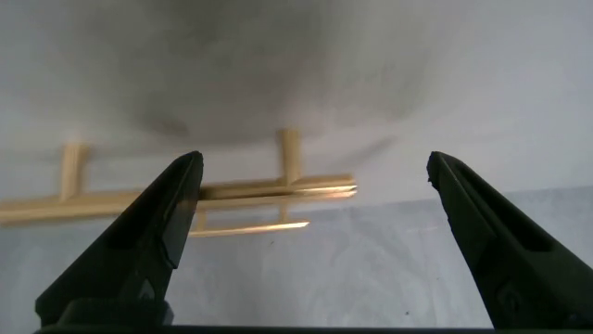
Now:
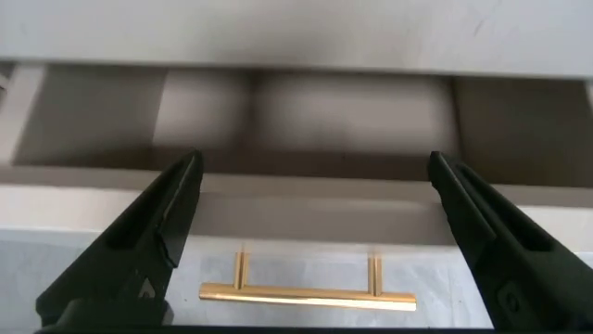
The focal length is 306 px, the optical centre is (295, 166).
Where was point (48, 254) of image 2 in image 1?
out of view
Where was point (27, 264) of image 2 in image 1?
out of view
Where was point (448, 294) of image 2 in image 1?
[424, 272]
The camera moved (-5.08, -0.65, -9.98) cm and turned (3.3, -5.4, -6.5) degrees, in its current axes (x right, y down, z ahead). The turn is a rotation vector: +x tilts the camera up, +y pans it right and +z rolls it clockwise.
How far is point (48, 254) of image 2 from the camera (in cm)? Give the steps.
Same point in image 1: out of view, so can't triangulate
Depth: about 66.4 cm
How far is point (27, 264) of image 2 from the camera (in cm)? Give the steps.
Same point in image 1: out of view, so can't triangulate
Depth: about 65.9 cm
